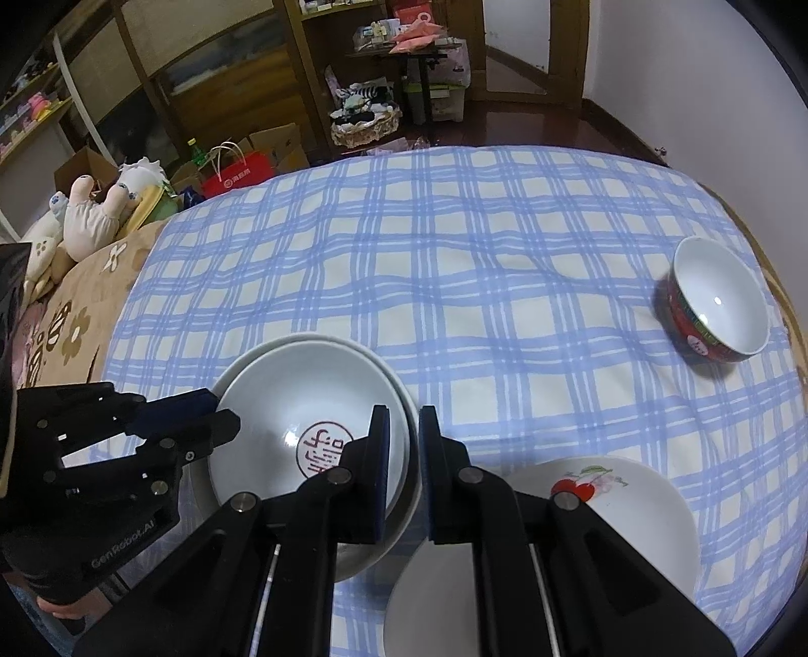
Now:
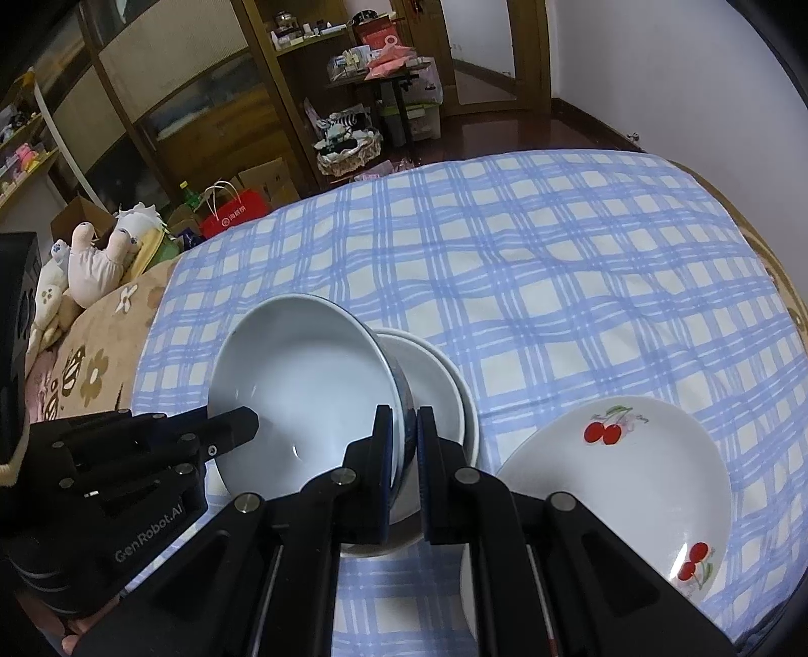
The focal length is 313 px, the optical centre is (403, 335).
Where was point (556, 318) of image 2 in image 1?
[548, 343]
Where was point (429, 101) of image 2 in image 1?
[455, 83]
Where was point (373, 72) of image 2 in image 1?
[399, 46]
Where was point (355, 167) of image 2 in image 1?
[369, 140]
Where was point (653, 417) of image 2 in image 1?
[633, 482]
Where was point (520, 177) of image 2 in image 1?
[534, 174]
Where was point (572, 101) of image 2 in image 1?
[604, 105]
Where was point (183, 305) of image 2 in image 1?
[162, 272]
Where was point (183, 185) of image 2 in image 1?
[191, 142]
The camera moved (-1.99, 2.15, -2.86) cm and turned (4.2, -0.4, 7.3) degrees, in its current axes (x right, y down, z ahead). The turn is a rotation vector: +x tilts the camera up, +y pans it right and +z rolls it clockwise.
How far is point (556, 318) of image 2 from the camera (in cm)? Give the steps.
In image 1: (548, 343)
Lens distortion: too large to triangulate
Depth ≈ 22.4 cm
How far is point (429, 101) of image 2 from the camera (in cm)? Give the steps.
In image 1: (455, 83)
Lens distortion: too large to triangulate
Depth ≈ 116.5 cm
